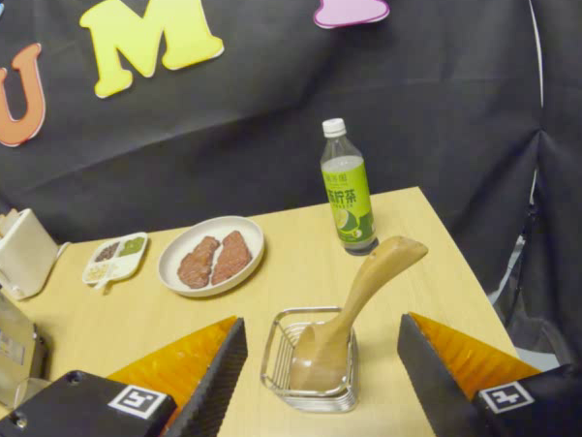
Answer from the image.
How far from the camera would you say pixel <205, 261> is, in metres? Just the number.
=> 0.53
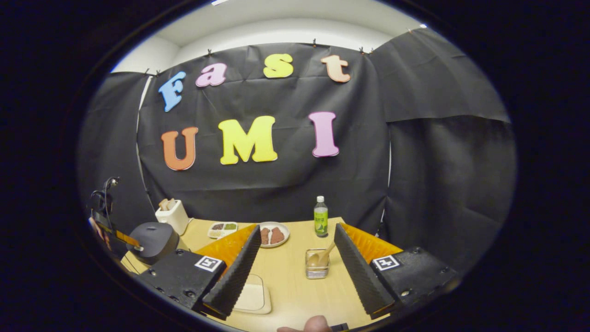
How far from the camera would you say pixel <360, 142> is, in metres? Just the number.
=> 0.89
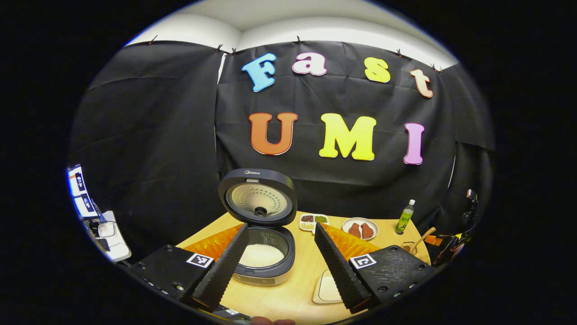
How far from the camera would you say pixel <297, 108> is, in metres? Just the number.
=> 0.79
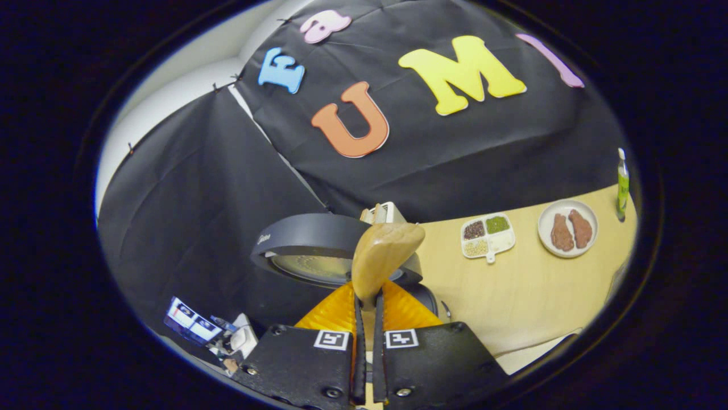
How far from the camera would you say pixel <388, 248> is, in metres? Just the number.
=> 0.09
